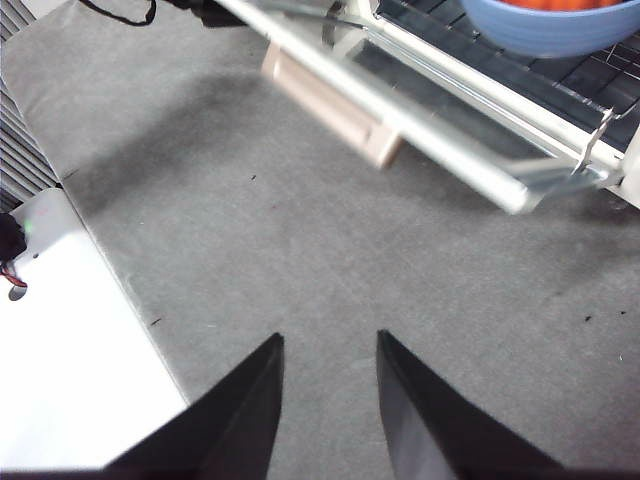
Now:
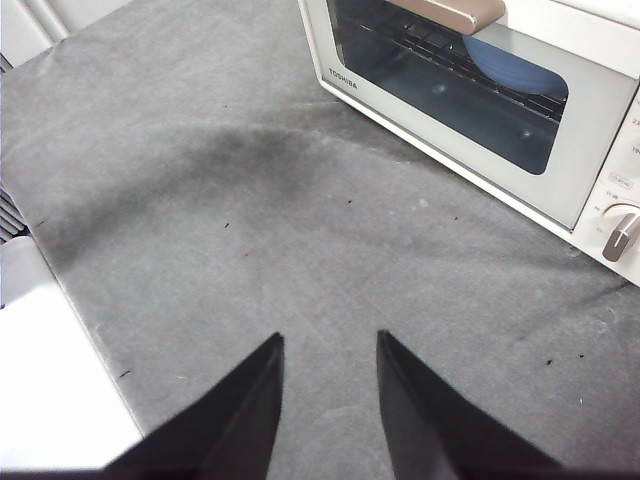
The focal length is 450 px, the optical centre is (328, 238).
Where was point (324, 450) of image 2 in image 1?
[352, 399]
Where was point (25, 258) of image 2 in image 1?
[56, 209]
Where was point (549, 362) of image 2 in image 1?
[588, 318]
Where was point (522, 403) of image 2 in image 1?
[557, 359]
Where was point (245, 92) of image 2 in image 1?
hidden
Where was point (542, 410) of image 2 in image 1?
[578, 366]
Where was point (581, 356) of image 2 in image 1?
[622, 313]
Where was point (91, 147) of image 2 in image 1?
[117, 98]
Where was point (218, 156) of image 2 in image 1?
[244, 106]
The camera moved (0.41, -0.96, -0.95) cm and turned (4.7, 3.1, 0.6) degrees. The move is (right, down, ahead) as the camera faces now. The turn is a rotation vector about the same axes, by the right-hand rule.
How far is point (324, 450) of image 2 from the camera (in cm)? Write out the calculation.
Same point in image 1: (352, 399)
Lens distortion: small
Corrected for the turn = (352, 399) rotated by (-4.7, -3.1, -0.6) degrees = (330, 442)
Parallax in y = 442 - 450 = -8 px, too small to triangulate
Depth by eye ≈ 31.7 cm
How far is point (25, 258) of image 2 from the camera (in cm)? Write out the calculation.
Same point in image 1: (56, 209)
Lens distortion: small
Corrected for the turn = (56, 209) rotated by (-4.7, -3.1, -0.6) degrees = (22, 249)
Parallax in y = 249 - 258 = -9 px, too small to triangulate
Depth by eye ≈ 46.5 cm
